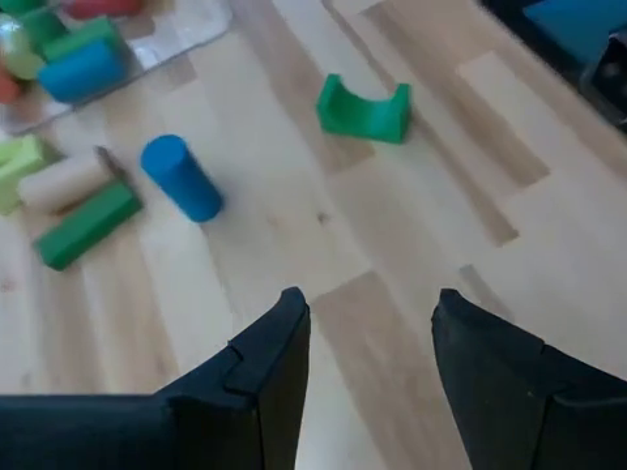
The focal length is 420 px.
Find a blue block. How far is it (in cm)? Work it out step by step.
Location: (89, 71)
Opposite edges: (49, 91), (120, 56)
Size in the image = sqrt((120 - 49)^2 + (91 - 56)^2) = 79 px
True size ≈ 6.5 cm
Depth = focal length * true size / size in the image = 420 * 6.5 / 79 = 34.6 cm
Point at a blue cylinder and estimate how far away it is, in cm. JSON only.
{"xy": [171, 167], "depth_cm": 24.2}
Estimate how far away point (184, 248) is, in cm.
28.9
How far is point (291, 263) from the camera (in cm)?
27.2
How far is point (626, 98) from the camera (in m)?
0.254
